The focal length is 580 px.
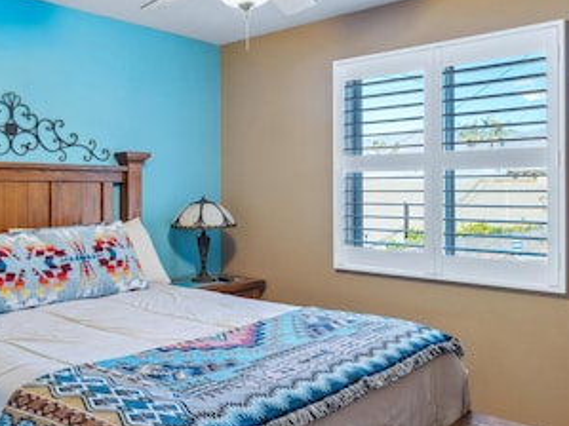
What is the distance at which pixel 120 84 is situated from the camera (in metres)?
3.72

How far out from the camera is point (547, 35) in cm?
303

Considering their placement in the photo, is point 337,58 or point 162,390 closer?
point 162,390

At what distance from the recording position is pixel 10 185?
10.1 ft

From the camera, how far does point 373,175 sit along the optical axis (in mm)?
3702

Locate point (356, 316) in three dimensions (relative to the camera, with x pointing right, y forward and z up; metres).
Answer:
(0.30, 2.58, -0.44)

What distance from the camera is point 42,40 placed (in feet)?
10.7

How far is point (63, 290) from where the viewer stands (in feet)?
8.82

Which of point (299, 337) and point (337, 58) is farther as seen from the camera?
point (337, 58)

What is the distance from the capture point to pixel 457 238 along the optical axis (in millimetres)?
3359

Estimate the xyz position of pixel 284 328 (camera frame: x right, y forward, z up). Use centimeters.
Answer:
(-1, 236, -45)

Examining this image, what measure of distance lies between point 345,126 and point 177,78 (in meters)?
1.26

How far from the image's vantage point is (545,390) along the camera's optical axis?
308cm

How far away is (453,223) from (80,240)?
6.66 ft

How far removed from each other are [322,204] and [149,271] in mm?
1231

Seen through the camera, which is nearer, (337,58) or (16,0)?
(16,0)

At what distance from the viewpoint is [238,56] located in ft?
14.1

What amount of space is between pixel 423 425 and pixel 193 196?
8.38ft

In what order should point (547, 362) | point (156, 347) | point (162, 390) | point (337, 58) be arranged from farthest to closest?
1. point (337, 58)
2. point (547, 362)
3. point (156, 347)
4. point (162, 390)

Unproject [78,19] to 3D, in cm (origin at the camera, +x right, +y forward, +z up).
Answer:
(-127, 346, 119)

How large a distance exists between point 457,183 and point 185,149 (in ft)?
6.22

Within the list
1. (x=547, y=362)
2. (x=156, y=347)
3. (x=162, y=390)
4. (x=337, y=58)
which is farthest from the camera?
(x=337, y=58)

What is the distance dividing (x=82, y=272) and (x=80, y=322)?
1.56 feet
